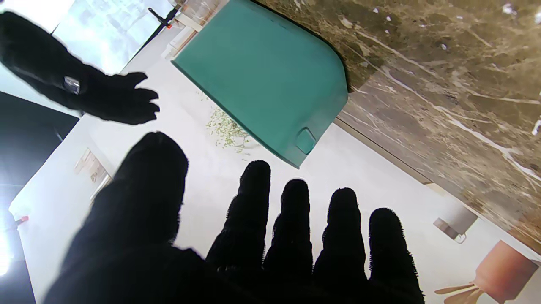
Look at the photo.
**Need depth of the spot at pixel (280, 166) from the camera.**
Maybe 0.664 m.

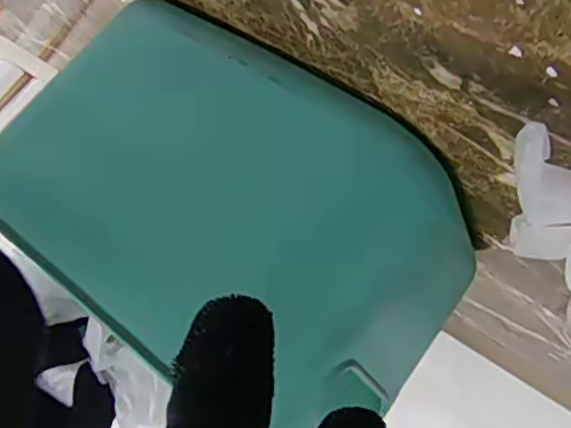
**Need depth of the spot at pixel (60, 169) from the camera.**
Maybe 0.356 m.

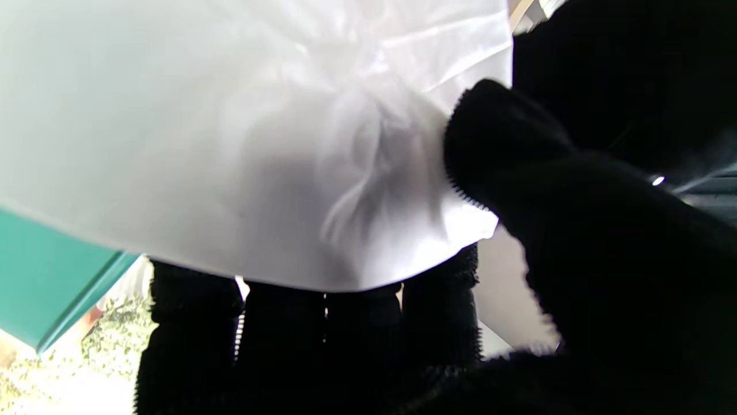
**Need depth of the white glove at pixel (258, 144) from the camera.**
Maybe 0.093 m.

